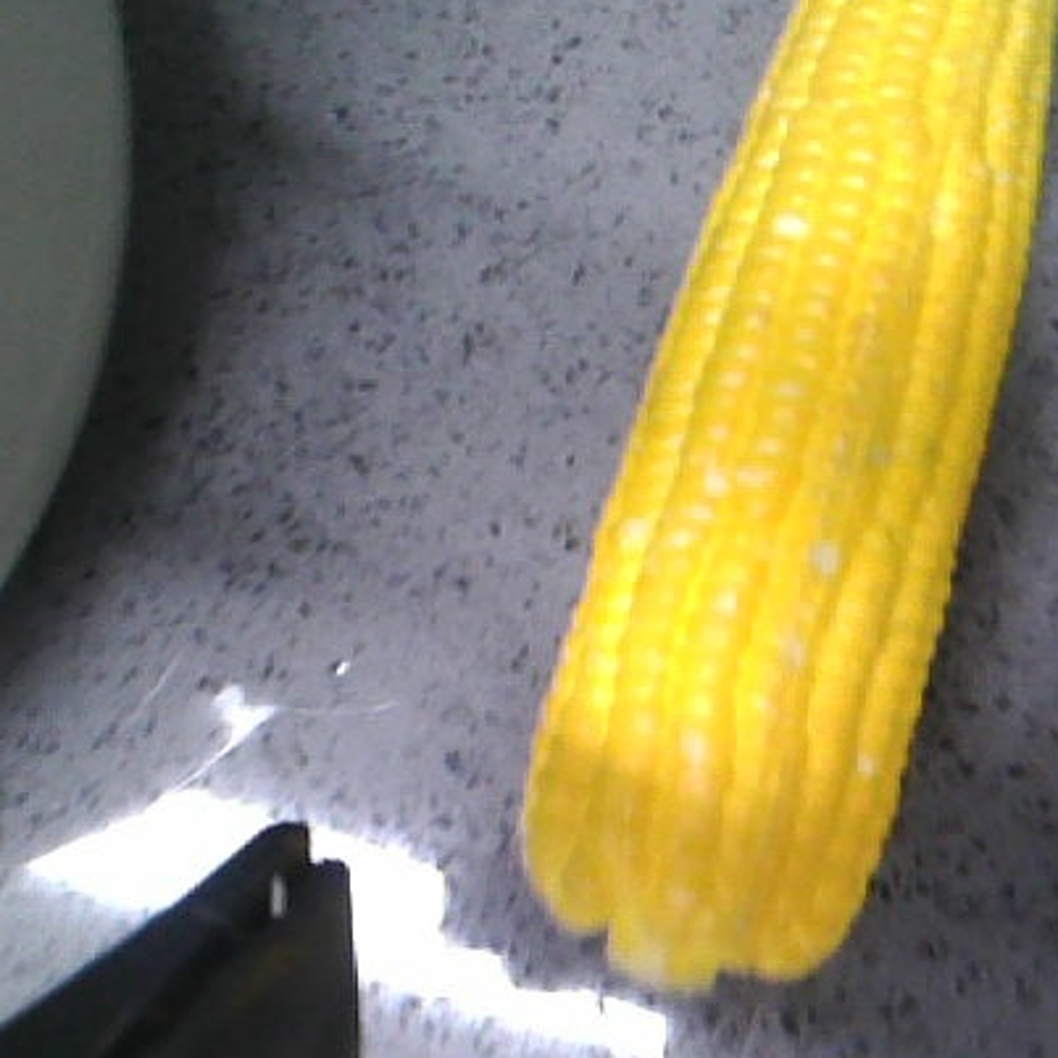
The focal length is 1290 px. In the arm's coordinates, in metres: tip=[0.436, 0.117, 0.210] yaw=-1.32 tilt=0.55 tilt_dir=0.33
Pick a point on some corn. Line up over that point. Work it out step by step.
Corn: pixel (722, 751)
Where the gripper would land: (735, 876)
Error right in the picture ~ -0.001 m
Error up in the picture ~ 0.015 m
Picture right, in the arm's axes = (cos(yaw), sin(yaw)) = (cos(-1.32), sin(-1.32)) = (0.248, -0.969)
Picture up, in the arm's axes = (-sin(yaw), cos(yaw)) = (0.969, 0.248)
Move = error right * picture right + error up * picture up = -0.001 * (0.248, -0.969) + 0.015 * (0.969, 0.248) = (0.014, 0.005) m
Goal = tip + move = (0.436, 0.117) + (0.014, 0.005) = (0.450, 0.122) m
Distance to move = sqrt(0.014**2 + 0.005**2) = 0.015 m
Lined up to begin with (within 0.02 m)? 0.015 < 0.02, so yes
